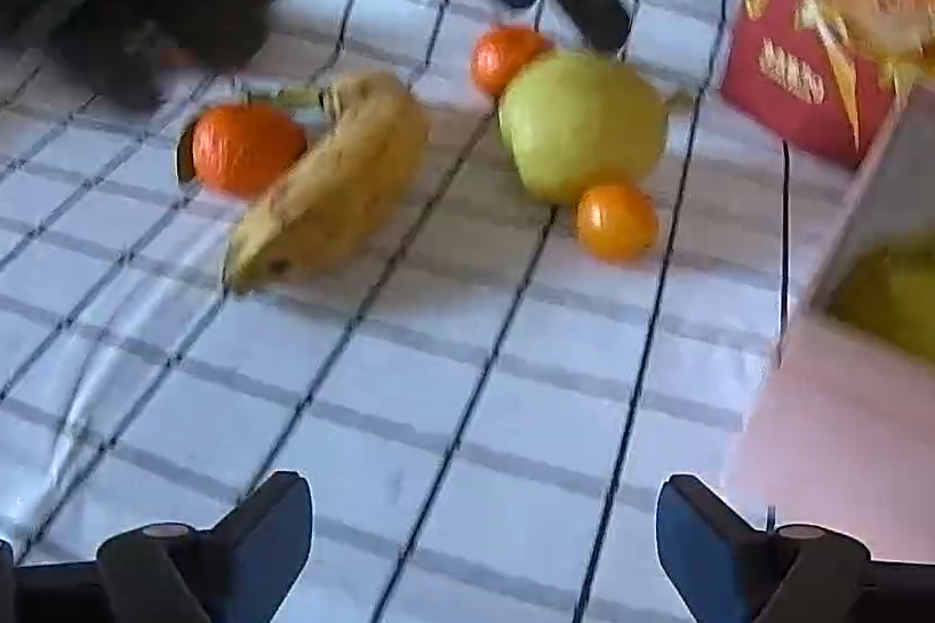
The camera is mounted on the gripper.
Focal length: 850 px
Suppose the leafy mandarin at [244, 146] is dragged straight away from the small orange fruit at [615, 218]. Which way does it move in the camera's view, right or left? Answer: left
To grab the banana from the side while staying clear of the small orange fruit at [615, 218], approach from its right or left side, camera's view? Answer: left
